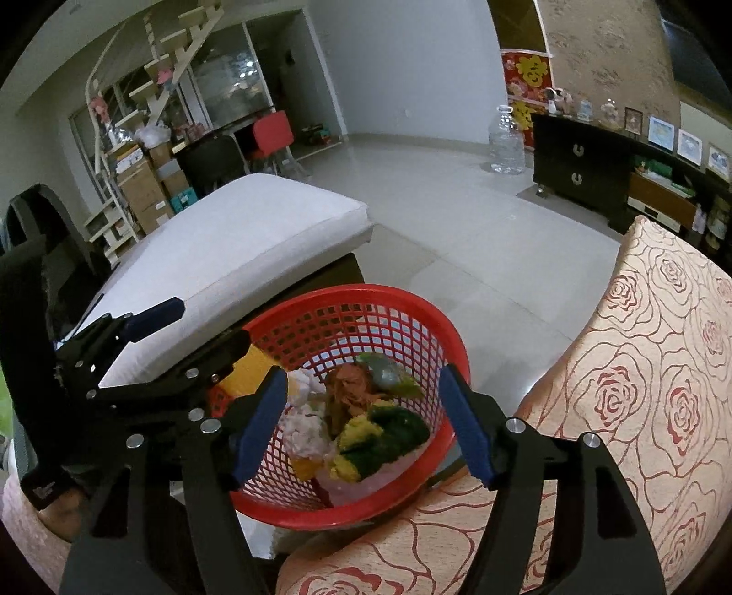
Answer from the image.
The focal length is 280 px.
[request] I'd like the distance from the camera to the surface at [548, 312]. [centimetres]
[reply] 70.4cm
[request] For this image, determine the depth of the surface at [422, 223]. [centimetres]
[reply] 121.9cm
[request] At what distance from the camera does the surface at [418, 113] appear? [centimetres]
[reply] 206.3cm
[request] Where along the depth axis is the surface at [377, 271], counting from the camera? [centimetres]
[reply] 103.7cm
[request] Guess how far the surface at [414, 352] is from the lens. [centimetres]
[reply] 25.1cm
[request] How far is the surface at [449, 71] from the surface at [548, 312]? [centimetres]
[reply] 189.9cm
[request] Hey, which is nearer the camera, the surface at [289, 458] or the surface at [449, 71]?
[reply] the surface at [289, 458]
